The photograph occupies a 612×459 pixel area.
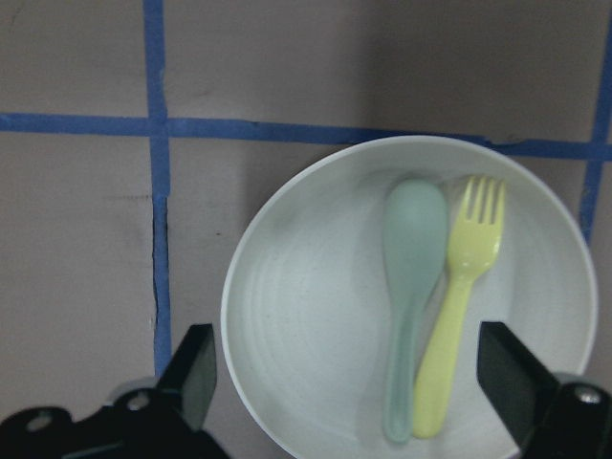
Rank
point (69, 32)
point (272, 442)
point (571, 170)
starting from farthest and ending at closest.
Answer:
1. point (272, 442)
2. point (571, 170)
3. point (69, 32)

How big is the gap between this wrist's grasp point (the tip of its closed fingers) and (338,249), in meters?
0.097

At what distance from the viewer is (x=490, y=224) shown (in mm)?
232

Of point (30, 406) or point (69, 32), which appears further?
point (30, 406)

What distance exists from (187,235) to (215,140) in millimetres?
55

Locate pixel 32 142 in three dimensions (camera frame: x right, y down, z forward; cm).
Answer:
(-14.6, -4.5, 23.2)

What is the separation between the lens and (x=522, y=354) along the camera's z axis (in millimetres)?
121

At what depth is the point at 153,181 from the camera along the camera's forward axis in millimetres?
239

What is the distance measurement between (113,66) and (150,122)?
32 millimetres

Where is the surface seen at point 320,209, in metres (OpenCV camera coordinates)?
(0.004, -0.010, 0.247)

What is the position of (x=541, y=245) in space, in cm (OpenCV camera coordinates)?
(12.7, 1.0, 24.9)

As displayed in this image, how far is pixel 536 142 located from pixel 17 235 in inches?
11.30

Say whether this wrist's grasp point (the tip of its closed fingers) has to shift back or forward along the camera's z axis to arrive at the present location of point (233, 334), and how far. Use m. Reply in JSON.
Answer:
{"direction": "forward", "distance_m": 0.077}

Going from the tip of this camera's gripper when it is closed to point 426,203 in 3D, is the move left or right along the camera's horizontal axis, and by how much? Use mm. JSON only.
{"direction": "right", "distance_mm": 48}

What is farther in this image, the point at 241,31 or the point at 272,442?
the point at 272,442

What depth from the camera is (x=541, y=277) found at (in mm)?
257

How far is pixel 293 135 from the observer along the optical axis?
0.237 m

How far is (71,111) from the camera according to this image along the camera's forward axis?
9.03 inches

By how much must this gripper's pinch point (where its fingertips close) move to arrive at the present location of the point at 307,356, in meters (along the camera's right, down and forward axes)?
(-0.015, 0.038, 0.107)

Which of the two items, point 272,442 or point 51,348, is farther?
point 272,442

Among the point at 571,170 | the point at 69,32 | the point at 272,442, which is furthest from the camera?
the point at 272,442

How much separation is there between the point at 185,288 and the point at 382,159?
0.430ft

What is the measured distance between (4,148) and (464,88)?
0.242 metres

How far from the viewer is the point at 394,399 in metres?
0.262

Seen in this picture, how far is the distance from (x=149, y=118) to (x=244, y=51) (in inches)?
2.36

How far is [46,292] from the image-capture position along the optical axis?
0.822ft

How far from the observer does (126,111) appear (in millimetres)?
231
